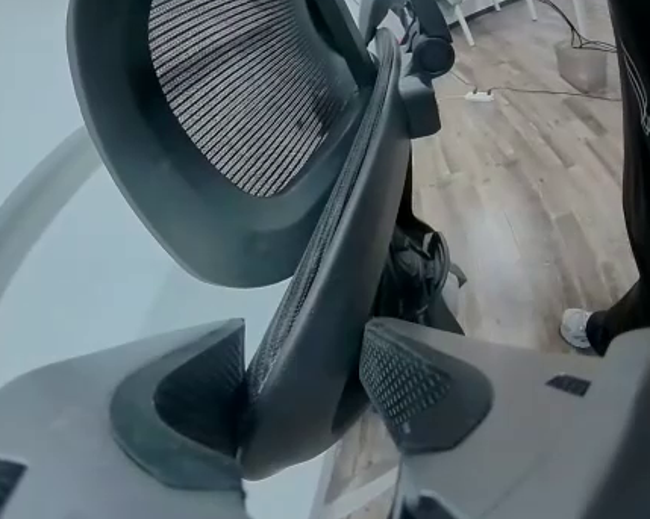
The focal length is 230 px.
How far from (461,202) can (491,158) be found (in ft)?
1.107

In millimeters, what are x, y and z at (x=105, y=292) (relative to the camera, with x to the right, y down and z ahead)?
(-858, 181, 693)

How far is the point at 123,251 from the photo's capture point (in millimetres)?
765

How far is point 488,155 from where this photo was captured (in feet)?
3.509

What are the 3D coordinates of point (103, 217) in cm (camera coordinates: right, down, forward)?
(-90.7, -13.0, 68.7)

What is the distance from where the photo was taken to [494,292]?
827 mm

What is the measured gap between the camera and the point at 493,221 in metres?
0.939

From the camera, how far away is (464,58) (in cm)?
157.9

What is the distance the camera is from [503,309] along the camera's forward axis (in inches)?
30.75

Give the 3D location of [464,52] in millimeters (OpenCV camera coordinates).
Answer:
(1568, -2061, 1621)

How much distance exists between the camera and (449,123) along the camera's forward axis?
1.350 m

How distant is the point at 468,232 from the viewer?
39.14 inches

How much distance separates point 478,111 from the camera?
123.1 centimetres

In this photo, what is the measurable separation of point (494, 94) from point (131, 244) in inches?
94.32
